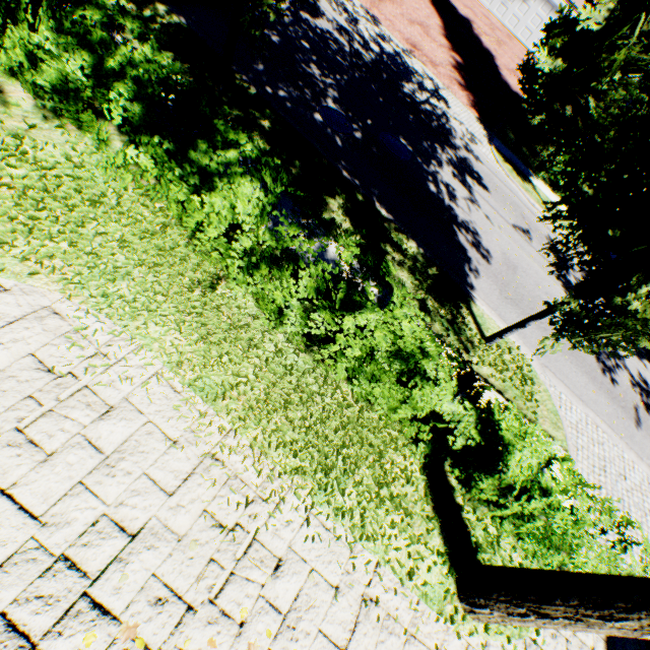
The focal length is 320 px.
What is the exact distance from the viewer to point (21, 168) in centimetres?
432

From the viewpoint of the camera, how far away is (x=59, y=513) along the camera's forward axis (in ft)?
9.85

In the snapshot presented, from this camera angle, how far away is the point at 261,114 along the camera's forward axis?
7.27 metres

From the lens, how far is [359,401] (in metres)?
5.07

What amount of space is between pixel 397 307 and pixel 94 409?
12.5 ft

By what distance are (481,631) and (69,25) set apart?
9351 millimetres

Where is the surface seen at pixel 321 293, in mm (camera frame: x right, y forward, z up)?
(-60, 5477, 539)

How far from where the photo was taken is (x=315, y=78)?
9.66 metres

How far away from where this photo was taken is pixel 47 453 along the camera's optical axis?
315cm

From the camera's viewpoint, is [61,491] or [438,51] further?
[438,51]

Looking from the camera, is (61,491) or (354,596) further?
(354,596)

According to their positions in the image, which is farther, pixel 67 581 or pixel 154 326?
pixel 154 326

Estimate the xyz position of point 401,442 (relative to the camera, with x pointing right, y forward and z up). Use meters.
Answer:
(1.20, 5.10, -1.84)

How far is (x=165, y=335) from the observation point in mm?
4180

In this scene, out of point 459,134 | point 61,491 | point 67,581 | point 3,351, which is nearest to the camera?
point 67,581

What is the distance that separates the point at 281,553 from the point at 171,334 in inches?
116

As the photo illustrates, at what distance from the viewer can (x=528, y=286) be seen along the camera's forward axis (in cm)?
986

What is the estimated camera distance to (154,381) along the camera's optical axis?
388 cm

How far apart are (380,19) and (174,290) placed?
1916 centimetres

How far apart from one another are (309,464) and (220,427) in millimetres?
1271

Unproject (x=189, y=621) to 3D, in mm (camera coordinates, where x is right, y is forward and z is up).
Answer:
(-1282, 3072, -2799)

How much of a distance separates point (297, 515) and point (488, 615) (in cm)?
275

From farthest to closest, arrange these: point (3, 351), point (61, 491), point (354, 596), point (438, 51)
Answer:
point (438, 51) → point (354, 596) → point (3, 351) → point (61, 491)
